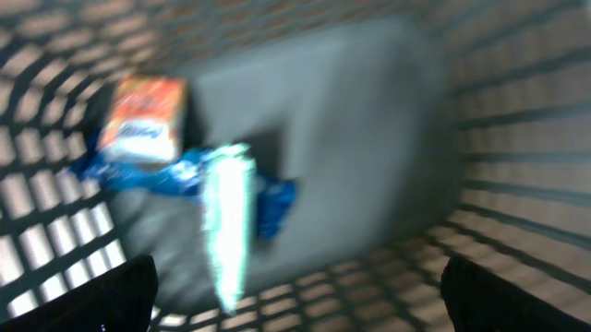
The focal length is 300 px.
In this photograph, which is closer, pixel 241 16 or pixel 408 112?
pixel 241 16

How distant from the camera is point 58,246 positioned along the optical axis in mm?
214

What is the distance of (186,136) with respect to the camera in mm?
301

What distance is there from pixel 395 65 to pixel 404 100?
4.1 cm

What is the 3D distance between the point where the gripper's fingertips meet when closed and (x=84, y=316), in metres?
0.055

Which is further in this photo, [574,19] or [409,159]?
[409,159]

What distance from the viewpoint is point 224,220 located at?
23.5 cm

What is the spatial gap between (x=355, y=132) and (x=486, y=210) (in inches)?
6.00

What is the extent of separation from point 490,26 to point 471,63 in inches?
1.56

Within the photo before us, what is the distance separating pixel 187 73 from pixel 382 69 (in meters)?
0.206

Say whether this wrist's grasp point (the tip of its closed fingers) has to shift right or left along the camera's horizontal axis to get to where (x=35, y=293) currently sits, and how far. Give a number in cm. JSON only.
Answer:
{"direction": "left", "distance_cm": 16.6}

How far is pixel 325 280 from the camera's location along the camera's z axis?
30.0cm

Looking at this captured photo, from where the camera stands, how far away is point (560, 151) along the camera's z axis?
0.748 feet

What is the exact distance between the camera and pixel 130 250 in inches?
11.46

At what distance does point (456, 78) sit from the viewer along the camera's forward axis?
1.014 ft

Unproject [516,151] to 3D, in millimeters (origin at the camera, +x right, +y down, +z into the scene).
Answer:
(195, -13, 264)

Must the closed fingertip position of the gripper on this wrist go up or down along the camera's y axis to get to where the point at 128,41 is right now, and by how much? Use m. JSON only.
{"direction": "up", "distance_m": 0.124}

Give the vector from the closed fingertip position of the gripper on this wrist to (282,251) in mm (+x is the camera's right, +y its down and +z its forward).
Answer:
(-16, 57, 225)

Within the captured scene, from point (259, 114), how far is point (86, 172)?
0.535ft

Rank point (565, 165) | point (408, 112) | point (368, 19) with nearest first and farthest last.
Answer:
point (565, 165) → point (368, 19) → point (408, 112)

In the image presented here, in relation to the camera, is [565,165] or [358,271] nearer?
[565,165]

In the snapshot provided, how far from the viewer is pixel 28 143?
0.210m

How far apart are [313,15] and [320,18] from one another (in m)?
0.016

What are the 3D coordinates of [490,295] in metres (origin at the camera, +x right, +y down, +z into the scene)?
(0.047, 0.031, 0.072)

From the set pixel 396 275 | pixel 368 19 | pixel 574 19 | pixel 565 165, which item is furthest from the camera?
pixel 368 19

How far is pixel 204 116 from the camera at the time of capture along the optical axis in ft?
0.995

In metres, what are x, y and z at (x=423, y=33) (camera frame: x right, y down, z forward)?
(0.135, -0.143, 0.320)
